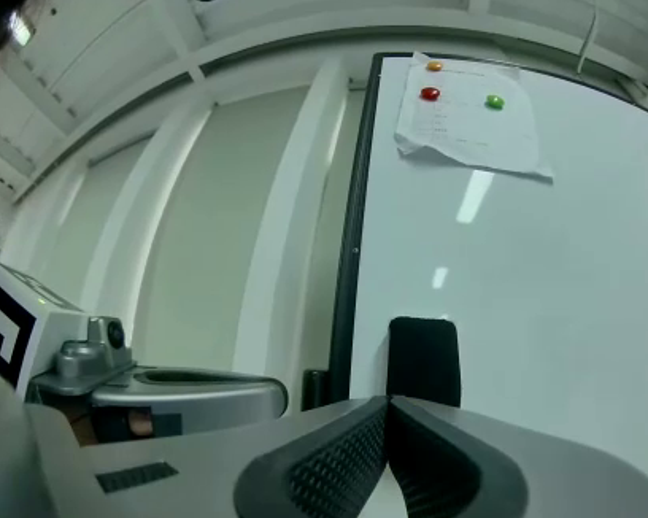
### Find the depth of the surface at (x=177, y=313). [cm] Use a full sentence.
In this image, the depth of the surface at (x=177, y=313) is roughly 88.3 cm.

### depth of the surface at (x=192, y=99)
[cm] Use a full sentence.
The distance between the lens and the surface at (x=192, y=99) is 132.8 cm.

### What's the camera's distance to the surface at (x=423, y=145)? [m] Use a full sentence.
The camera is separated from the surface at (x=423, y=145) by 0.252 m.

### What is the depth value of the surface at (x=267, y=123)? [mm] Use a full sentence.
The depth of the surface at (x=267, y=123) is 1175 mm.

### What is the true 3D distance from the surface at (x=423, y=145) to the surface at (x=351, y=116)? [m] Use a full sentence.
The real-world distance between the surface at (x=423, y=145) and the surface at (x=351, y=116) is approximately 1.021 m.

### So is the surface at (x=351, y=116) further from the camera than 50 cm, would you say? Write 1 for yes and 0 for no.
1

